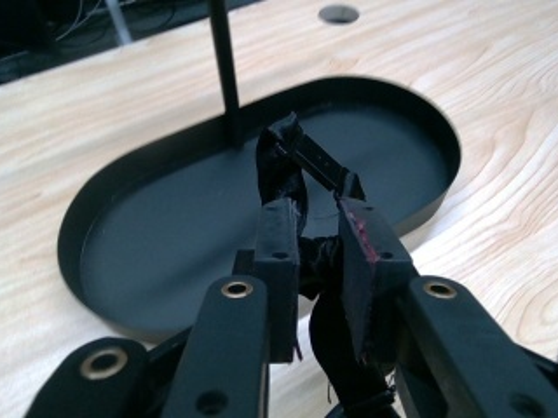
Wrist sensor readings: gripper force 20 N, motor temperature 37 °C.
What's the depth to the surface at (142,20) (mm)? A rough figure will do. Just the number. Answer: 1719
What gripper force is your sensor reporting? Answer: 20 N
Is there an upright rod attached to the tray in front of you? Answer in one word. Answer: Yes
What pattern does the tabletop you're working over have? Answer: It has a pale, wavy wood-grain pattern.
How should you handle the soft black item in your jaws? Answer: Keep a steady grip on it and move slowly so its loose end doesn't snag.
